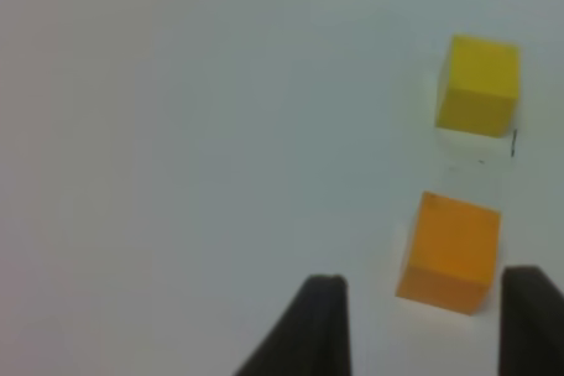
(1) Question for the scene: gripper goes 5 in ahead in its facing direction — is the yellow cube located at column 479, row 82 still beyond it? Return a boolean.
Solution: True
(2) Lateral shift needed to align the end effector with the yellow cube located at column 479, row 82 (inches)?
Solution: 2 in to the right.
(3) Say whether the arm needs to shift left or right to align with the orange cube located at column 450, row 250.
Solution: Right.
